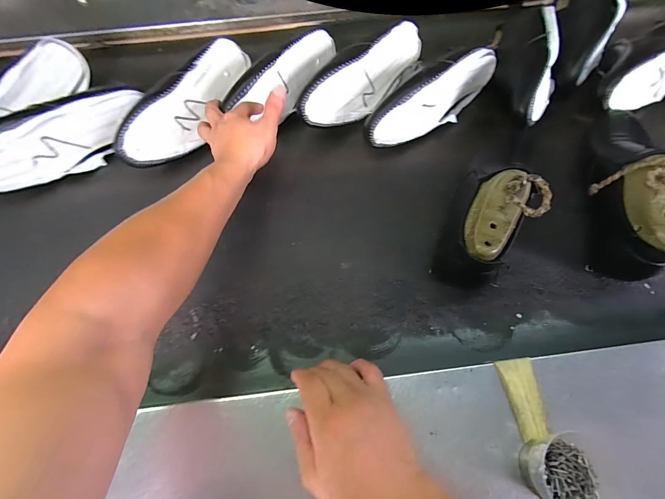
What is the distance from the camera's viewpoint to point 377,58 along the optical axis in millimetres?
482

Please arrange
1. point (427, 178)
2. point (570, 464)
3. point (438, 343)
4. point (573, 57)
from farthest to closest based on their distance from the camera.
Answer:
point (573, 57), point (427, 178), point (438, 343), point (570, 464)

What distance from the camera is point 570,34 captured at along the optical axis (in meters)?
0.498

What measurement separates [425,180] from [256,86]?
0.283 m

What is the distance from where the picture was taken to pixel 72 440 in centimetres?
16.8

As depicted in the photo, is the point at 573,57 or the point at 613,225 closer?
the point at 613,225

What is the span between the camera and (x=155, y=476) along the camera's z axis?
0.278 metres

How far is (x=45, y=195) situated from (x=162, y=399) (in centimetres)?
38.3

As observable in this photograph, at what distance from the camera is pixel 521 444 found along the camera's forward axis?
0.281m

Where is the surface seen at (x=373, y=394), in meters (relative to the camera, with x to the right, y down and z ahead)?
(0.038, 0.135, 0.280)

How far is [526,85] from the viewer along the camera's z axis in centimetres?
44.4

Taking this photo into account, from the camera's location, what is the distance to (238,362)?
359mm

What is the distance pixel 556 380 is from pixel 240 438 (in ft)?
1.045

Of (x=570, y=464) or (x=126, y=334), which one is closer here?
(x=126, y=334)

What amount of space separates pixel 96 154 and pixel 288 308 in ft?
1.303

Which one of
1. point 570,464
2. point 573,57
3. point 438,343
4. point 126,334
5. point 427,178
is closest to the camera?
point 126,334

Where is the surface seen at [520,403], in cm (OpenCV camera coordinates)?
(18.2, 14.9, 29.4)

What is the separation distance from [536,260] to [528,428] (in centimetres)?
21.4

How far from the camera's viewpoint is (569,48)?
49.7cm

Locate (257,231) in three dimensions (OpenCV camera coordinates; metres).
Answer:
(-0.109, -0.026, 0.437)

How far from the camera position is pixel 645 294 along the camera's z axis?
0.376 meters

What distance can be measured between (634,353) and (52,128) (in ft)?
2.524

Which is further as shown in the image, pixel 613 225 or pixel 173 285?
pixel 613 225
